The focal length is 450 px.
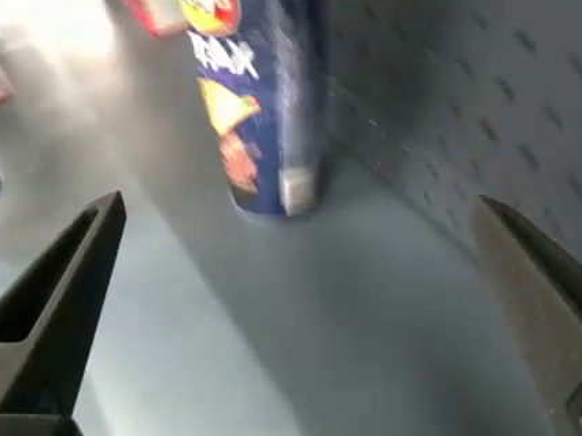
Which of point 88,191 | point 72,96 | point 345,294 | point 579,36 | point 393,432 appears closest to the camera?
point 579,36

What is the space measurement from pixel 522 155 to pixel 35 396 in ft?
0.815

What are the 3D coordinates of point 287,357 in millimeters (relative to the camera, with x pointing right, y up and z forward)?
(-2, -87, 281)

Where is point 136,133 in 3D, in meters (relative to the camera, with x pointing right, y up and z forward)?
(-0.145, 0.079, 0.415)

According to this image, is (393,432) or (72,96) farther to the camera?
(72,96)

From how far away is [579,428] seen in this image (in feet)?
0.269

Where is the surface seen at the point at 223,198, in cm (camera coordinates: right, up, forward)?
(-5.6, 1.6, 36.8)

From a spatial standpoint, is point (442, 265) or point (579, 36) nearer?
point (579, 36)

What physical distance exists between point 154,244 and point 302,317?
0.421 ft

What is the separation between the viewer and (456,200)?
0.305m

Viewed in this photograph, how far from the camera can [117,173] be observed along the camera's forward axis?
385 mm

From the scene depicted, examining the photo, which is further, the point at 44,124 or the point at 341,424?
the point at 44,124

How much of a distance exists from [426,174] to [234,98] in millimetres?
147

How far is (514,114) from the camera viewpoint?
9.39 inches

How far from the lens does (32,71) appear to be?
0.480m

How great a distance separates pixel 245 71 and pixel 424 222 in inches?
7.18

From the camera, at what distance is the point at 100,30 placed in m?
0.523

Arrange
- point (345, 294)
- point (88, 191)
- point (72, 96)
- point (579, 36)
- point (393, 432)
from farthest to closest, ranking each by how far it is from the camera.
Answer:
point (72, 96) → point (88, 191) → point (345, 294) → point (393, 432) → point (579, 36)

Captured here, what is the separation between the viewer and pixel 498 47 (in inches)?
8.99

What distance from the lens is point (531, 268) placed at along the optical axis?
96 mm

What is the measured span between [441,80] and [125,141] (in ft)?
0.912

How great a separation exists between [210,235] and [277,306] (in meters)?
0.082

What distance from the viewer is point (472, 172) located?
28.2 centimetres
